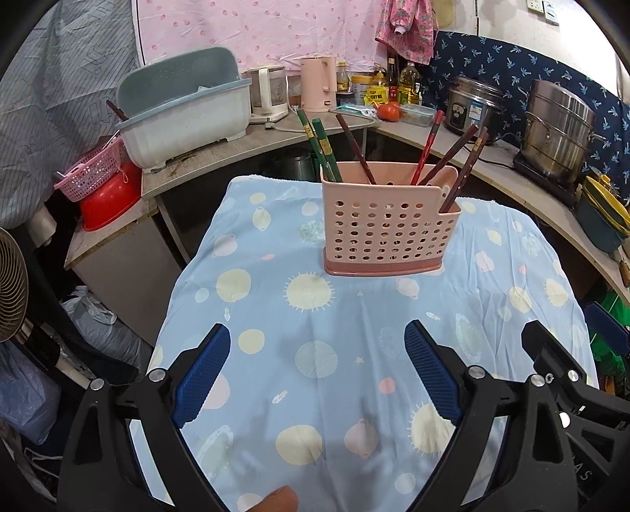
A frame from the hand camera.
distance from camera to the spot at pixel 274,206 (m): 0.445
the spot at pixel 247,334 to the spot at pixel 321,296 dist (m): 0.112
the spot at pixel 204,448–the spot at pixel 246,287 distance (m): 0.228
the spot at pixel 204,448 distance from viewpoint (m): 0.178
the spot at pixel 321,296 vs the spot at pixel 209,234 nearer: spot at pixel 321,296
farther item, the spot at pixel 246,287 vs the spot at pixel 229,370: spot at pixel 246,287
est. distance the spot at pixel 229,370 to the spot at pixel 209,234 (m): 0.266
